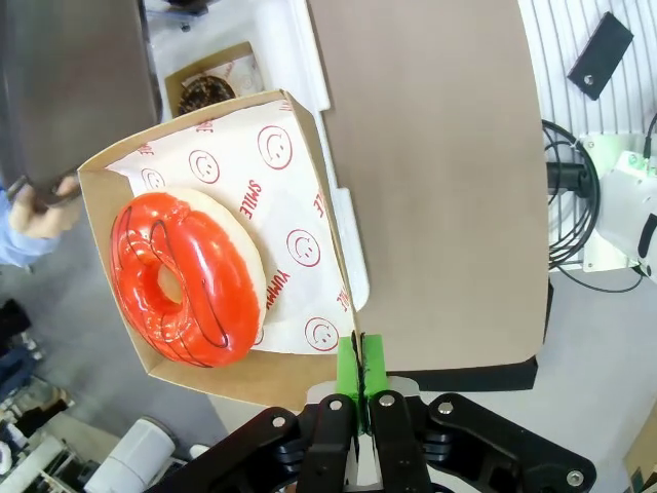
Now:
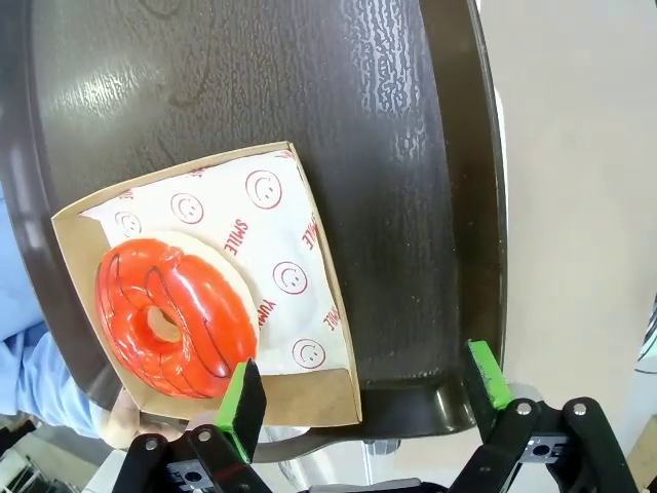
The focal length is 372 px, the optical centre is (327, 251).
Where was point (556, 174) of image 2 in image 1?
[378, 45]
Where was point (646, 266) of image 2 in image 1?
[518, 128]
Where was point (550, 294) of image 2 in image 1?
[402, 162]
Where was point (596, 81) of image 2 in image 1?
out of view
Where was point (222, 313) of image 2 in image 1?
moved
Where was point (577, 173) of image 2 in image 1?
[400, 41]
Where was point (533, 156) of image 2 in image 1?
[351, 35]
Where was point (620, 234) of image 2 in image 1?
[470, 94]
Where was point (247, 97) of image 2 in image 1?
[78, 26]
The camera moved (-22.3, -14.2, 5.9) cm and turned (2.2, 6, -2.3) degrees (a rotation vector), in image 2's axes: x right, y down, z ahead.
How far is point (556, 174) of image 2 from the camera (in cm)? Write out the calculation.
In image 1: (378, 45)
Lens distortion: too large to triangulate
Depth ~ 34.9 cm
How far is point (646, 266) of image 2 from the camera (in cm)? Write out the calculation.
In image 1: (518, 128)
Lens distortion: too large to triangulate
Depth ~ 35.6 cm
